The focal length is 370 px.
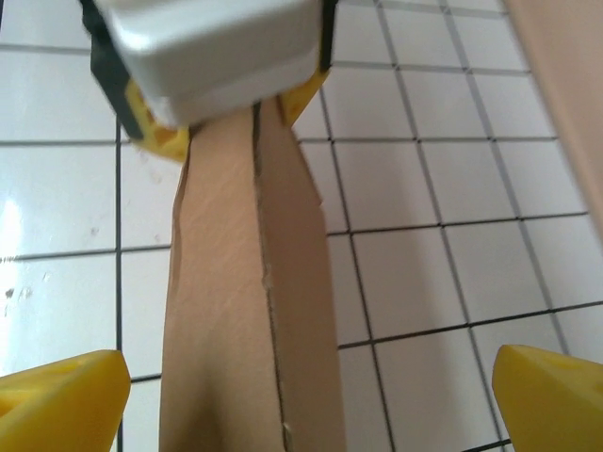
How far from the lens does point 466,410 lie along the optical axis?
0.320m

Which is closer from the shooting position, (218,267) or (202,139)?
(218,267)

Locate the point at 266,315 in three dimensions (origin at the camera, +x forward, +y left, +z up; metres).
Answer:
(0.119, 0.011, -0.028)

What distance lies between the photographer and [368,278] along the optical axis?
0.340m

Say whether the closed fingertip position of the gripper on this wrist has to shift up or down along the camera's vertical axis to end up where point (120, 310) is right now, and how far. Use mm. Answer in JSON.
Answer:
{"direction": "down", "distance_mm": 27}

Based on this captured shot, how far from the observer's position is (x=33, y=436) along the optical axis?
62mm

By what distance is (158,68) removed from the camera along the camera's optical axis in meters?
0.071

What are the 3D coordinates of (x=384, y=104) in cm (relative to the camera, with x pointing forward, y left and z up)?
(41.4, -9.3, 14.0)

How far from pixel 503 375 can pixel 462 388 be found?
10.93 inches

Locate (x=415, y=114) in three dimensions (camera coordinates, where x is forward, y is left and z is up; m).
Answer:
(0.418, -0.128, 0.130)

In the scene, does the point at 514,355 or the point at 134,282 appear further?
the point at 134,282

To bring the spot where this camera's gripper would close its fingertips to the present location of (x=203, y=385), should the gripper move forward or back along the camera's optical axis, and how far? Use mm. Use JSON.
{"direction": "forward", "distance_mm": 24}

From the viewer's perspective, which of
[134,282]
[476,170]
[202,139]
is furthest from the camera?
[476,170]

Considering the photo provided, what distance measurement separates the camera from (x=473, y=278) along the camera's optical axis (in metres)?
0.365

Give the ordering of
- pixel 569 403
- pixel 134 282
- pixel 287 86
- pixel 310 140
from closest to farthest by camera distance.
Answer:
1. pixel 569 403
2. pixel 287 86
3. pixel 134 282
4. pixel 310 140

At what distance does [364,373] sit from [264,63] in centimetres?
28.4

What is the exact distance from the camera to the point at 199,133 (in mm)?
165

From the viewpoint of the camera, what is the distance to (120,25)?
2.64 inches

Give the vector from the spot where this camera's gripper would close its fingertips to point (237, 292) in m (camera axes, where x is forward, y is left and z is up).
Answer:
(0.033, 0.024, 0.013)

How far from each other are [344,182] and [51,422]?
1.064 feet

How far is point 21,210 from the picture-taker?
28.9 centimetres

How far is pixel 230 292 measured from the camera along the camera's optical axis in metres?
0.128

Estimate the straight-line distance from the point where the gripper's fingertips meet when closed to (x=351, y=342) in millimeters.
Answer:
236

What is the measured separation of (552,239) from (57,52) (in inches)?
21.09

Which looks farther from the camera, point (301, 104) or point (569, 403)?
point (301, 104)

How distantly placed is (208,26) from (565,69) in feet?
1.867

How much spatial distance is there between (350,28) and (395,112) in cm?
12.2
